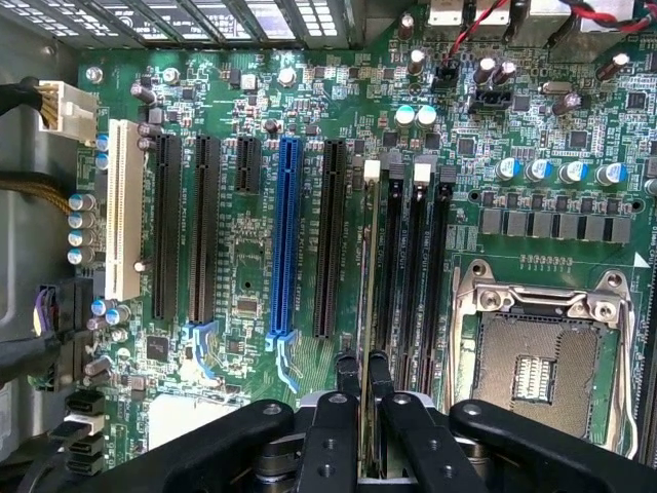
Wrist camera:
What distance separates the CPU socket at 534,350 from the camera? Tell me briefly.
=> The depth at the CPU socket at 534,350 is 17.7cm.
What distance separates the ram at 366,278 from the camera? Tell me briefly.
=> The depth at the ram at 366,278 is 18.7cm.
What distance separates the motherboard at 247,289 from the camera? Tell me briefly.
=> The depth at the motherboard at 247,289 is 19.8cm.
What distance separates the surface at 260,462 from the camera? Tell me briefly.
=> The depth at the surface at 260,462 is 9.7cm.
